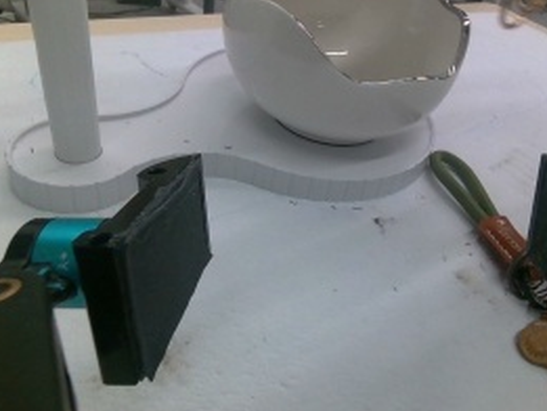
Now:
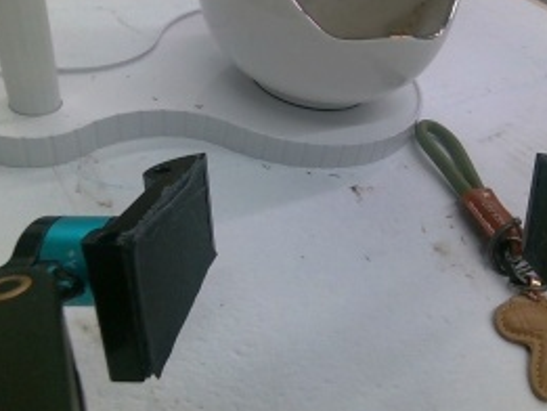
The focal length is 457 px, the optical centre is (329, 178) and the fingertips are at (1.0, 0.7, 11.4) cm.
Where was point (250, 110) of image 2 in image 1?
[275, 149]
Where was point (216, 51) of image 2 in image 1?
[240, 91]
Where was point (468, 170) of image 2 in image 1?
[482, 198]
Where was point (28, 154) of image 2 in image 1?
[75, 200]
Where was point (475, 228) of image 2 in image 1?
[493, 256]
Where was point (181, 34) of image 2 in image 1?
[205, 76]
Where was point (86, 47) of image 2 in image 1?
[116, 93]
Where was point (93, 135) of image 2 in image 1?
[132, 179]
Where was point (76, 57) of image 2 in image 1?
[108, 104]
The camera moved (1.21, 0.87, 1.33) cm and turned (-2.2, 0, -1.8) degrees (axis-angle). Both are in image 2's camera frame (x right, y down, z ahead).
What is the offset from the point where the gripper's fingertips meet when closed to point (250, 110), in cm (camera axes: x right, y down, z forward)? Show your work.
Match in image 1: (275, 149)
Lens distortion: small
Without the rotation = (275, 149) rotated by (2.2, 0, 1.8) degrees = (276, 130)
Shift in x = 276 − 250 = 26 px
Pixels from centre = 276 − 329 = -53 px
Depth = (focal length × move right − pixels from centre × move ahead) ÷ shift = (457 × 1.21 − (-53) × 1.33) ÷ 26 = (552.97 − (-70.49)) ÷ 26 = 623.46 ÷ 26 = 24.0 cm
Right of the camera = (x − centre x) × depth ÷ focal length = (250 − 329) × 24.0 ÷ 457 = -4.1 cm
Down from the camera = (y − centre y) × depth ÷ focal length = (110 − 178) × 24.0 ÷ 457 = -3.6 cm
From the fingertips = (right, down, depth) − fingertips = (-4.1, -3.6, 24.0) − (1.0, 0.7, 11.4) = (-5.1, -4.3, 12.6) cm
Is that point where the fingertips would close? no
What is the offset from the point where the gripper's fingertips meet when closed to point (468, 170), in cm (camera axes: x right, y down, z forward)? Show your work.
Match in image 1: (482, 198)
Lens distortion: small
Without the rotation = (482, 198) rotated by (2.2, 0, 1.8) degrees = (481, 185)
Shift in y = 185 − 170 = 15 px
Pixels from centre = 185 − 178 = 7 px
Depth = (focal length × move down − pixels from centre × move ahead) ÷ shift = (457 × 0.87 − 7 × 1.33) ÷ 15 = (397.59 − 9.31) ÷ 15 = 388.28 ÷ 15 = 25.9 cm
Right of the camera = (x − centre x) × depth ÷ focal length = (468 − 329) × 25.9 ÷ 457 = 7.9 cm
Down from the camera = (y − centre y) × depth ÷ focal length = (170 − 178) × 25.9 ÷ 457 = -0.5 cm
From the fingertips = (right, down, depth) − fingertips = (7.9, -0.5, 25.9) − (1.0, 0.7, 11.4) = (6.9, -1.2, 14.5) cm
Is that point where the fingertips would close? no
